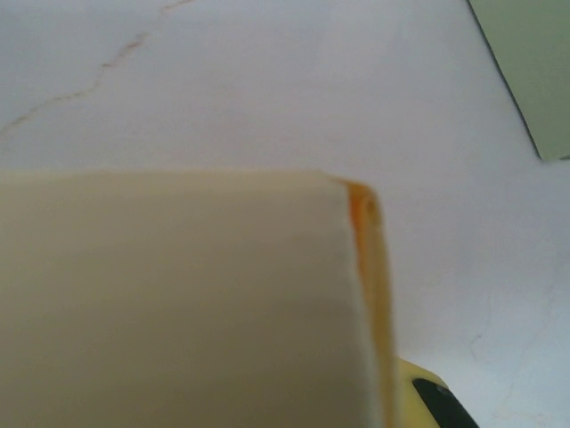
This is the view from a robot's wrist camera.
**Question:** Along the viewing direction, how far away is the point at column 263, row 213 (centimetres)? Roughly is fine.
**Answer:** 10 centimetres

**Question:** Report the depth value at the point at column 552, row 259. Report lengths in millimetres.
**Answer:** 130 millimetres

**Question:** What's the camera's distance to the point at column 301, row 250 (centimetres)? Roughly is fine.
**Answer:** 10 centimetres

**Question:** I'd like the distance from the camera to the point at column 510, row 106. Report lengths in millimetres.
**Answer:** 132 millimetres

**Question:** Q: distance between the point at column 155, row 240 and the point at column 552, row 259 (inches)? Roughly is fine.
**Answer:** 6 inches

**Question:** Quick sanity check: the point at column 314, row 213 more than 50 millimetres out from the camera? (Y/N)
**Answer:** Y

